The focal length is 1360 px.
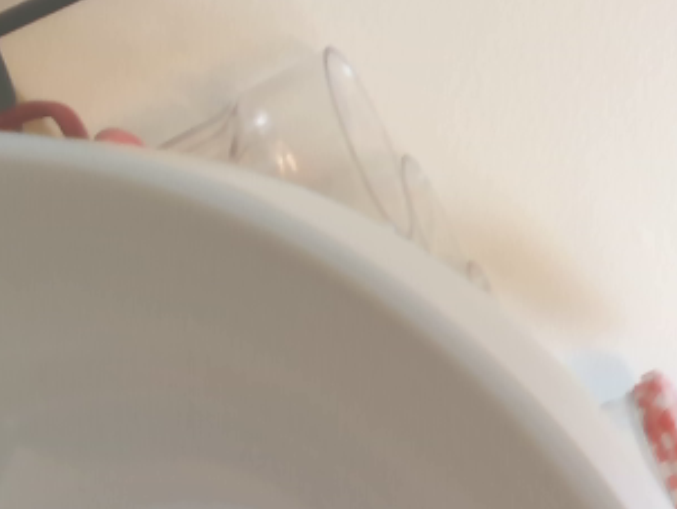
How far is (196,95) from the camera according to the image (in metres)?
0.607

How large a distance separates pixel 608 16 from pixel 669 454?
0.212 metres

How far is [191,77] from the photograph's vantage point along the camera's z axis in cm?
60.2

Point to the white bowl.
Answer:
[122, 505]

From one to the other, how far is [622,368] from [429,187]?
0.177m

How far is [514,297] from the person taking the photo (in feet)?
2.294

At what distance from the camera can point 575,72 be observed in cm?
62.2

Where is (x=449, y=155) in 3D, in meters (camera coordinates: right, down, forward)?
(0.053, -0.047, 0.641)

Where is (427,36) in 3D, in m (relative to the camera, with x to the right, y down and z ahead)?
(0.040, -0.097, 0.602)

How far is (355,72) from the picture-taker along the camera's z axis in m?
0.605

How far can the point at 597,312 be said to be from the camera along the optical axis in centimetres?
71.1

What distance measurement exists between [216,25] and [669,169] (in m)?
0.236

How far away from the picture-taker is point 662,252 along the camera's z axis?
2.274 ft

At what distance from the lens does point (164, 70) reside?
59.8cm
